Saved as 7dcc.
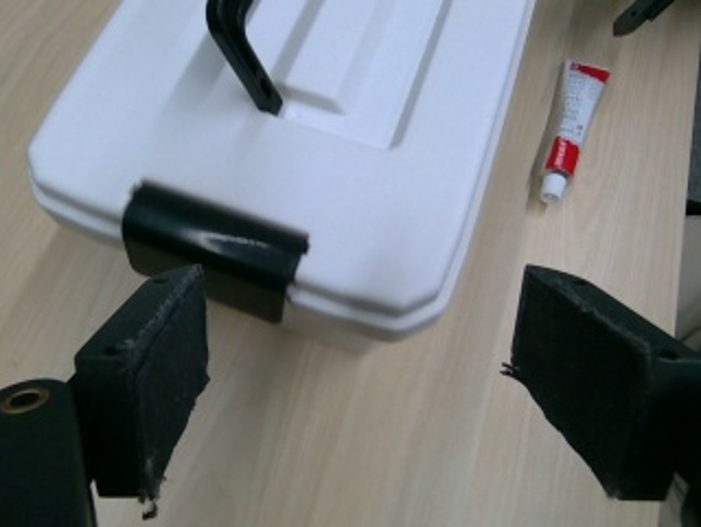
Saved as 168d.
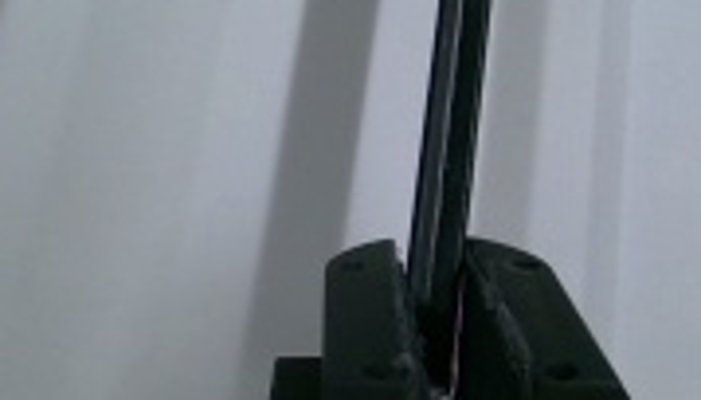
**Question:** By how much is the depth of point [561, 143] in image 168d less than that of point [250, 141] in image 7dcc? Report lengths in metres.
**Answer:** 0.027

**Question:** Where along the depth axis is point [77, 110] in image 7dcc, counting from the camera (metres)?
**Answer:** 0.186

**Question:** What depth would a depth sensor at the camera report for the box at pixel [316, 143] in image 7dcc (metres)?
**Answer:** 0.186

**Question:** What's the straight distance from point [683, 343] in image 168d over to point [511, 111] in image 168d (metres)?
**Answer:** 0.052

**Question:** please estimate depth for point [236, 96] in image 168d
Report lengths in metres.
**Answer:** 0.161

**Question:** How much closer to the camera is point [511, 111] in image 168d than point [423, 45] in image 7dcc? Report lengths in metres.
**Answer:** 0.054

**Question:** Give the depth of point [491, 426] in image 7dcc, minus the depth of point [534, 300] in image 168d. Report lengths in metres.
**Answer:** 0.198

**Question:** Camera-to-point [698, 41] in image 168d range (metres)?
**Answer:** 0.166

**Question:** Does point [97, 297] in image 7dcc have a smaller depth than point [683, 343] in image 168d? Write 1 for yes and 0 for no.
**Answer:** 0

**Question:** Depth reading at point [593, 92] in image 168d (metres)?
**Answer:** 0.162

